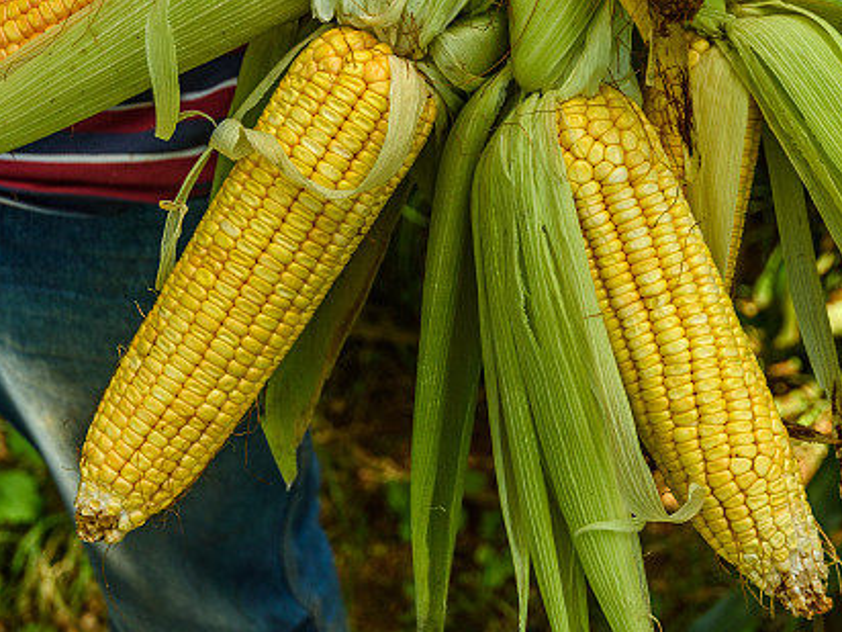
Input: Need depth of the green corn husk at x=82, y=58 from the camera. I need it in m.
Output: Somewhere near 0.525 m.
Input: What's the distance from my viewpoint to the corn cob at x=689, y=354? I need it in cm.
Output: 53.0 cm, roughly.
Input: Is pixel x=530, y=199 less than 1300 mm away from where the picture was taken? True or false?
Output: true
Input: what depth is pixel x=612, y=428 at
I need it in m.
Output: 0.542 m or so.
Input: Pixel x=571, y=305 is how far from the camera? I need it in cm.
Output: It's roughly 53.5 cm from the lens.
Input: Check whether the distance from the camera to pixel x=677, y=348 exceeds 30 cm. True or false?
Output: true
